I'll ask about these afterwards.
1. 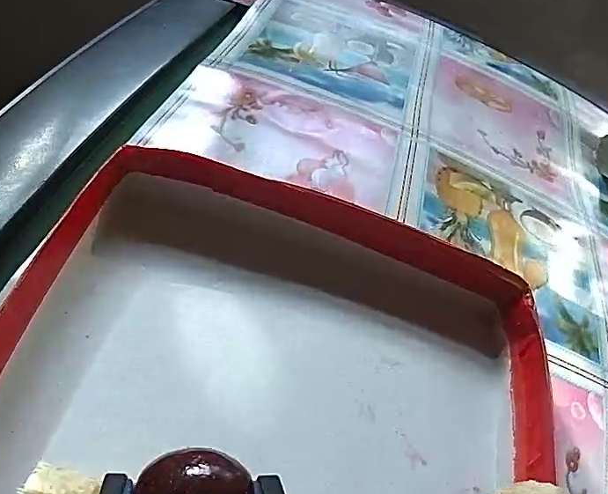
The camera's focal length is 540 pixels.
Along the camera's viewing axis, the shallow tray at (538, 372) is 8.5 inches out.
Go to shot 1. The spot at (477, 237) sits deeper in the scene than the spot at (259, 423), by 4.8 inches.
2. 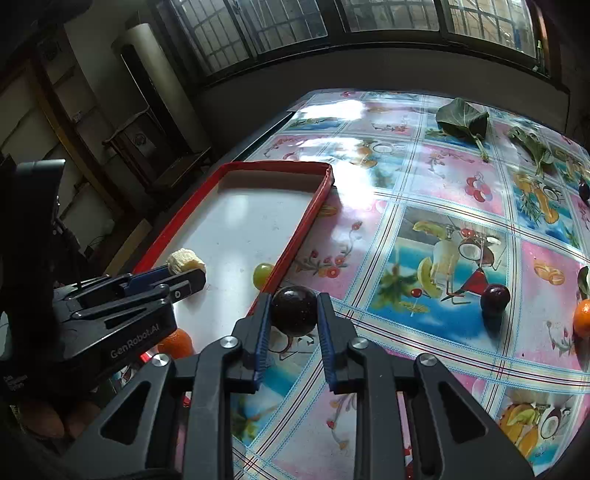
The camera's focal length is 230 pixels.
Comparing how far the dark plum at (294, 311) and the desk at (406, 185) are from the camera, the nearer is the dark plum.
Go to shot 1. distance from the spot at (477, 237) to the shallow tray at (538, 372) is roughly 4.4 inches
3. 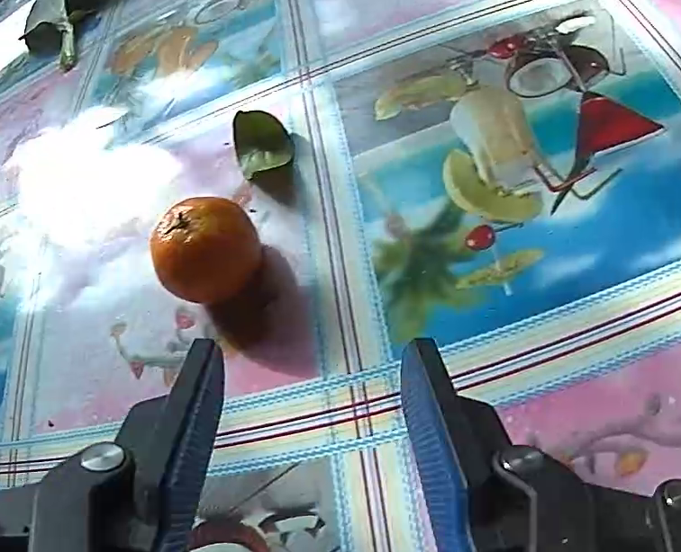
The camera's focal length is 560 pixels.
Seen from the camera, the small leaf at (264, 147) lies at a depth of 8.7 inches.
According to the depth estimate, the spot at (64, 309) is 8.7 inches from the camera.
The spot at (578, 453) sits 5.0 inches from the camera.
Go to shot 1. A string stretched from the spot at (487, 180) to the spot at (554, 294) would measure 3.7 inches.
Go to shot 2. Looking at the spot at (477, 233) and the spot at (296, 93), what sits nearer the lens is the spot at (477, 233).
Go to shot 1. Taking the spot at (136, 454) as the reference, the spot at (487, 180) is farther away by 7.5 inches.
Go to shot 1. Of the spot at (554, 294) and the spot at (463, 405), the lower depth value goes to the spot at (463, 405).
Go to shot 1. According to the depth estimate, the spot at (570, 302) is 11.8 inches from the camera.
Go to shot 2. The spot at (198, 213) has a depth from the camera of 13.3 inches.
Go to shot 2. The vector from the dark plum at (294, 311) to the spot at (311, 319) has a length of 0.4 inches.
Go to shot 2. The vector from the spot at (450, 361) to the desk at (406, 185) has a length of 8.0 inches.
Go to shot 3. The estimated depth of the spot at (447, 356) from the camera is 6.1 inches.
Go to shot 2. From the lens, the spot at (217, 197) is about 13.9 inches away.
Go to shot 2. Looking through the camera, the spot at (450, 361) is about 4.9 inches away.
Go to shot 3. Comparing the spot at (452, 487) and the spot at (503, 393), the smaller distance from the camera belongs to the spot at (452, 487).
